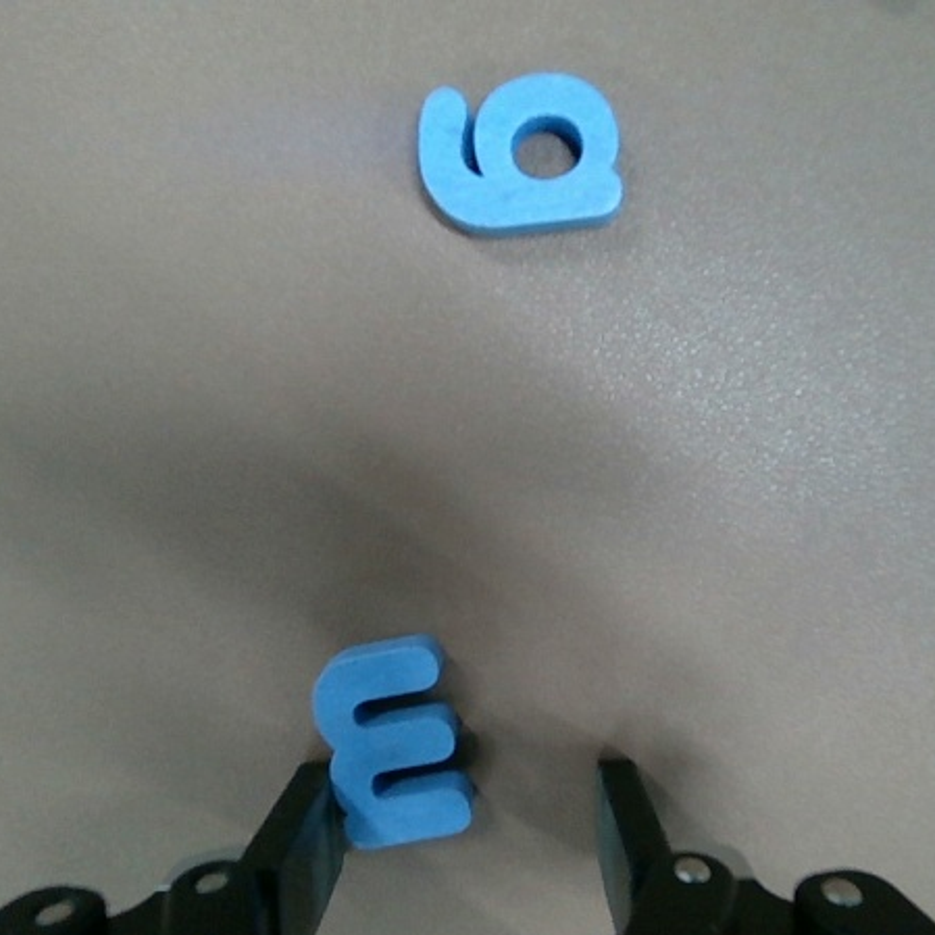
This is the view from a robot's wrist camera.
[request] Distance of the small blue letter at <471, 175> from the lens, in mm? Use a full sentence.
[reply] Relative to the camera, the small blue letter at <471, 175> sits at a depth of 132 millimetres.
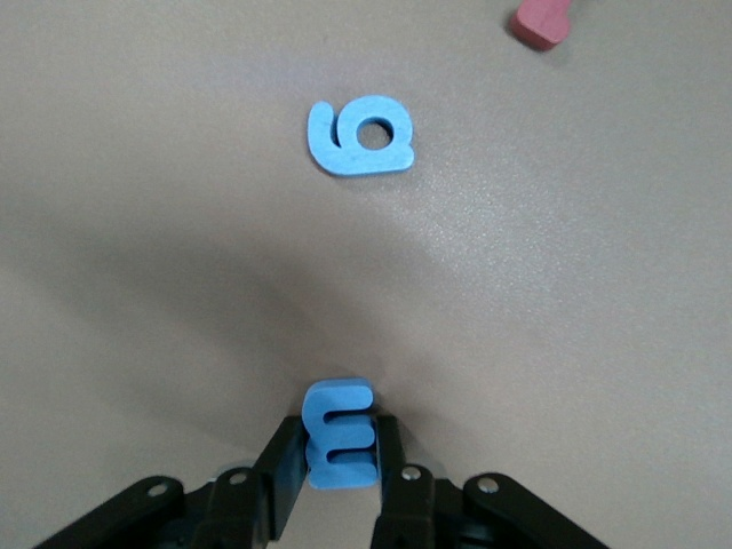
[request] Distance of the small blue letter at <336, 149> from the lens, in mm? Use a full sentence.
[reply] Relative to the camera, the small blue letter at <336, 149> sits at a depth of 138 millimetres.
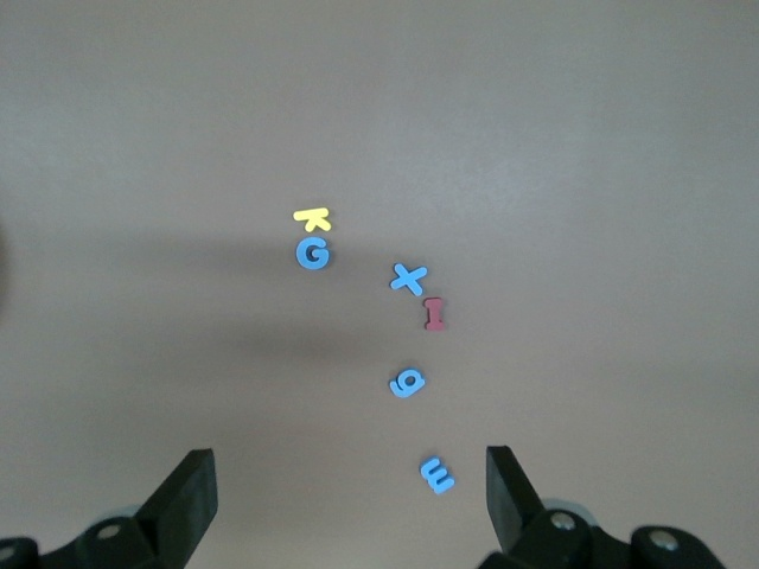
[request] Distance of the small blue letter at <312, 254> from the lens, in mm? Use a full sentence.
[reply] Relative to the camera, the small blue letter at <312, 254> sits at a depth of 457 millimetres.
